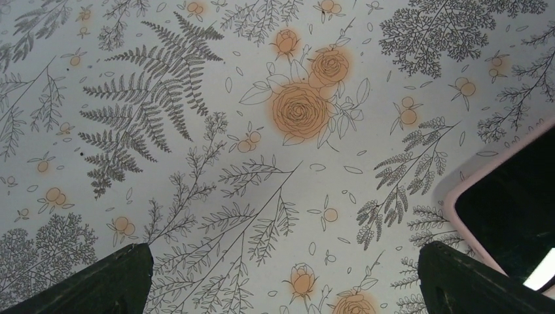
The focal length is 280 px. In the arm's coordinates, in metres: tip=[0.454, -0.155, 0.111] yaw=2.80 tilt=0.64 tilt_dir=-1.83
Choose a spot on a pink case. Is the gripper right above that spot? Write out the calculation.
Pink case: pixel (503, 156)
Going straight down, the gripper lands at: (294, 236)
Offset right in the picture ≈ 0.142 m
Offset up in the picture ≈ 0.052 m
Picture right, in the arm's axes = (cos(yaw), sin(yaw)) = (cos(2.80), sin(2.80)) = (-0.942, 0.335)
Picture up, in the arm's axes = (-sin(yaw), cos(yaw)) = (-0.335, -0.942)
Move = offset right × picture right + offset up × picture up = 0.142 × (-0.942, 0.335) + 0.052 × (-0.335, -0.942) = (-0.151, -0.001) m
Target = tip + move = (0.454, -0.155) + (-0.151, -0.001) = (0.303, -0.156) m
Distance to move = √((-0.151)² + (-0.001)²) = 0.151 m
Lined up (within 0.02 m)? 0.151 ≥ 0.02, so no
